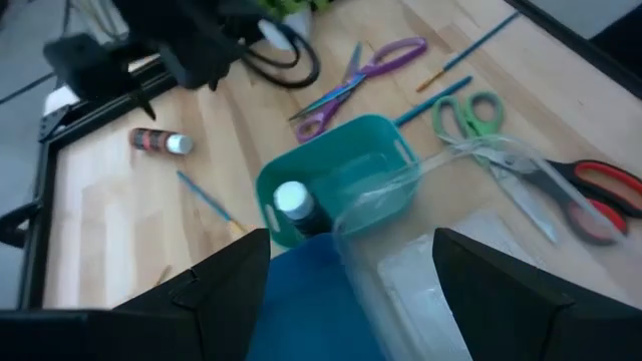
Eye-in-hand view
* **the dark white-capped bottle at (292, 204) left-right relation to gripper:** left
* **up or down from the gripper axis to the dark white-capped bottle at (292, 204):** down
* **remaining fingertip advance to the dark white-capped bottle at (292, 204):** 145 millimetres
